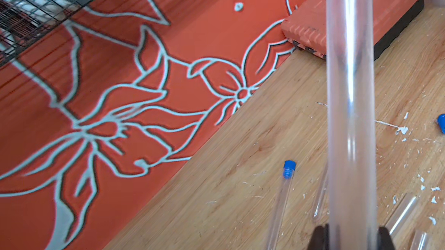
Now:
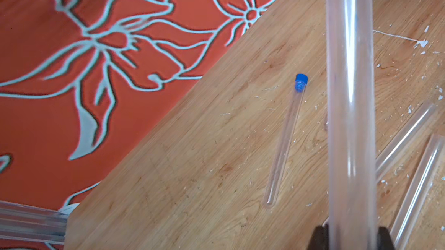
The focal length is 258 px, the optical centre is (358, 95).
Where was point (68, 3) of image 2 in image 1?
[63, 99]
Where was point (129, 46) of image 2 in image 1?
[118, 134]
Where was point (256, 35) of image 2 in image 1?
[246, 115]
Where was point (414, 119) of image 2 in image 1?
[399, 211]
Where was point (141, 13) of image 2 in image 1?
[134, 101]
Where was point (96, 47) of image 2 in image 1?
[85, 138]
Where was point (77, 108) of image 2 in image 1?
[55, 202]
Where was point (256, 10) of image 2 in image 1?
[247, 89]
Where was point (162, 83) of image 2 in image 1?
[148, 167]
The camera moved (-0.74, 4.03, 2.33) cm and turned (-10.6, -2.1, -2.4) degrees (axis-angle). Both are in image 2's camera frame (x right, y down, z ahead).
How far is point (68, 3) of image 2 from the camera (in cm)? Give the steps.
In image 1: (63, 99)
Lens distortion: small, but non-square pixels can throw off triangulation
Depth by eye ≈ 37.9 cm
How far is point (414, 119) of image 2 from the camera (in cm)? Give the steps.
In image 1: (399, 211)
Lens distortion: small, but non-square pixels can throw off triangulation
Depth by eye ≈ 25.8 cm
